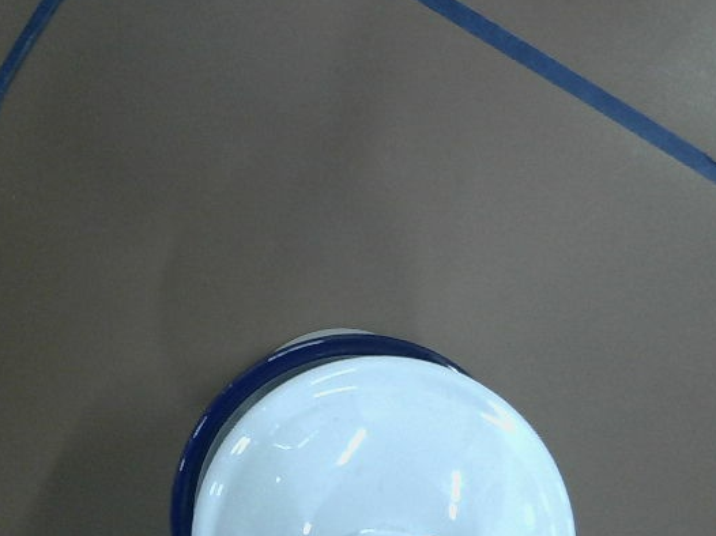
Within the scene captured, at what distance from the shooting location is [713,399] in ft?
0.99

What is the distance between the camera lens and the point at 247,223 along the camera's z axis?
0.944 feet

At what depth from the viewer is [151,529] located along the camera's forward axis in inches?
11.18

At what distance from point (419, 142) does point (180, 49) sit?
0.12 m

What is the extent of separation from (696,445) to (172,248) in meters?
0.26

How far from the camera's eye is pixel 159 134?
28.5 cm

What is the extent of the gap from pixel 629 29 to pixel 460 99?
0.09 m

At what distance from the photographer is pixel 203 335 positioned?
0.939ft

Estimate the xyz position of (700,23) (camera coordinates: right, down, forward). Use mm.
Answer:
(161, -115, 301)

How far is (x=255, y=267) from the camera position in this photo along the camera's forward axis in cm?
28.8

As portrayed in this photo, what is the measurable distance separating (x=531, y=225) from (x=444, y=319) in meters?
0.06

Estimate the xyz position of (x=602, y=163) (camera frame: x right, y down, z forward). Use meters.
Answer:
(0.114, -0.049, 0.298)

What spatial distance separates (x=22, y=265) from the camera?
0.922 feet

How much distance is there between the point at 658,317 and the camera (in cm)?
29.9

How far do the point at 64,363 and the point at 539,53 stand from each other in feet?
0.85

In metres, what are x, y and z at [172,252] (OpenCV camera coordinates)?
(-0.085, -0.007, 0.285)

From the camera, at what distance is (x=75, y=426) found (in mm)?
282

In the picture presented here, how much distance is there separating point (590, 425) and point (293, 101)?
204 millimetres
